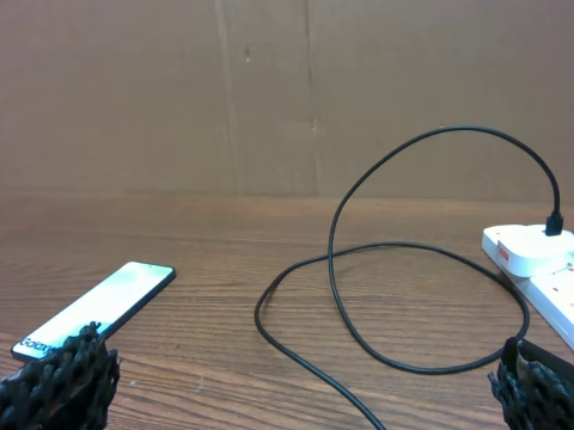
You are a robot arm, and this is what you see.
Input: How far forward along the tool axis does the phone sit relative to the gripper's fingertips?
(A) 1.073 m
(B) 0.671 m
(C) 0.420 m
(D) 0.263 m
Output: (D) 0.263 m
Input: how much to nudge the hand left or right for the phone
(A) left: 0.219 m
(B) right: 0.219 m
Output: (A) left: 0.219 m
